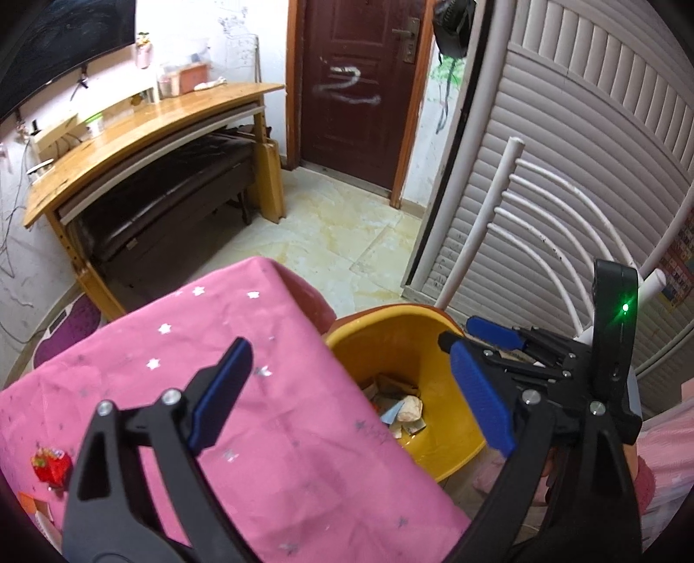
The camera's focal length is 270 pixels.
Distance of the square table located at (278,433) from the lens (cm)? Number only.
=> 15.1
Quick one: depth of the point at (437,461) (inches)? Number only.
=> 11.3
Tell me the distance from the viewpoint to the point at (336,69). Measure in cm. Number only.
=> 124.6
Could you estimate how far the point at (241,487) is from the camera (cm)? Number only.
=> 12.1
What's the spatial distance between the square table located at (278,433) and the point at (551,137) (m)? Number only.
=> 0.791
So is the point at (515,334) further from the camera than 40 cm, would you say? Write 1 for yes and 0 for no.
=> 0
